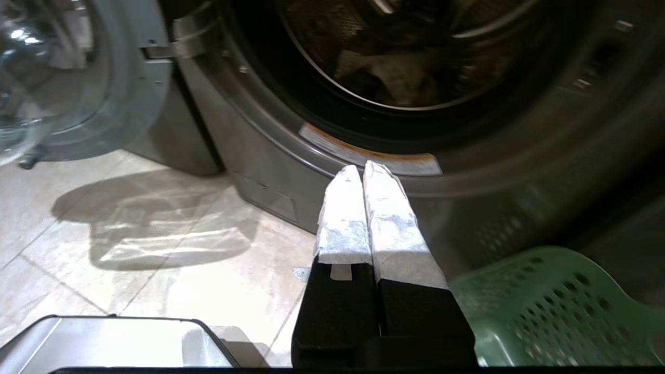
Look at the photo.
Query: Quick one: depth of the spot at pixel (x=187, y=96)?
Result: Approximately 0.688 m
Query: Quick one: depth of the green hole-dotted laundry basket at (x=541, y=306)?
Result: Approximately 0.586 m
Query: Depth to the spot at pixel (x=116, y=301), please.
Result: Approximately 0.745 m
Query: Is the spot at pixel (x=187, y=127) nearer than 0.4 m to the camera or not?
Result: Nope
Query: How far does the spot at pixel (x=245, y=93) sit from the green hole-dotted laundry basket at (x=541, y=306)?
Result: Approximately 0.626 m
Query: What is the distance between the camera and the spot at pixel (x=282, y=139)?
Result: Approximately 0.593 m
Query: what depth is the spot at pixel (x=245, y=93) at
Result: Approximately 0.562 m
